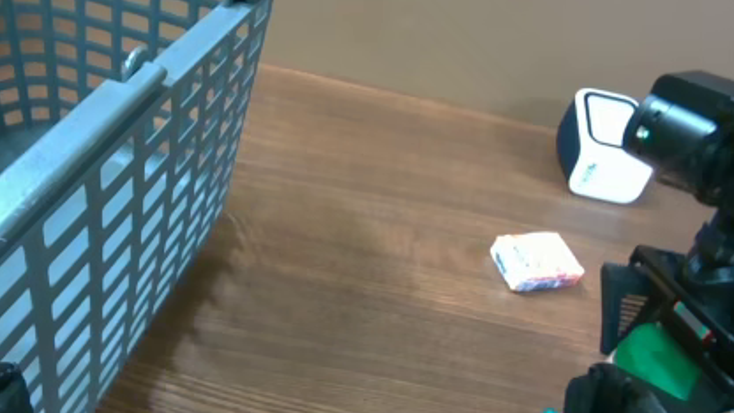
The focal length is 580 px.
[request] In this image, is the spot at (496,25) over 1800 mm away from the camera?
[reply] no
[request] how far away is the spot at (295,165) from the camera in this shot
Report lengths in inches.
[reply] 25.3 in
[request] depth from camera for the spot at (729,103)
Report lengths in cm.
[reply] 36.0 cm
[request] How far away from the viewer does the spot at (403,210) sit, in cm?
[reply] 62.4 cm
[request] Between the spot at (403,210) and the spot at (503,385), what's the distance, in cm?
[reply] 21.0 cm
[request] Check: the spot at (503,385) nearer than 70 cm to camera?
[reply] yes
